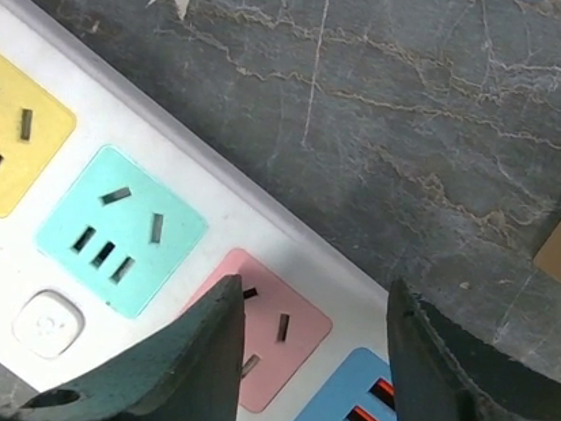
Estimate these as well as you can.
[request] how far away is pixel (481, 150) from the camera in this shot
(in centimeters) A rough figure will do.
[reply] Roughly 18 centimeters.
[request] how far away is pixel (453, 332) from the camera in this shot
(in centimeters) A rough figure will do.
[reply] Roughly 10 centimeters.
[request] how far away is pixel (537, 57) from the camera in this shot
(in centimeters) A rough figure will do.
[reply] Roughly 17 centimeters.
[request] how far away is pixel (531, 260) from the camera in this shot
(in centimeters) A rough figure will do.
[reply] Roughly 18 centimeters.
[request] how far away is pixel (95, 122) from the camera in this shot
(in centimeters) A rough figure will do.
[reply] Roughly 15 centimeters.
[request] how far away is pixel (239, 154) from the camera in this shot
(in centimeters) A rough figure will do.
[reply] Roughly 18 centimeters.
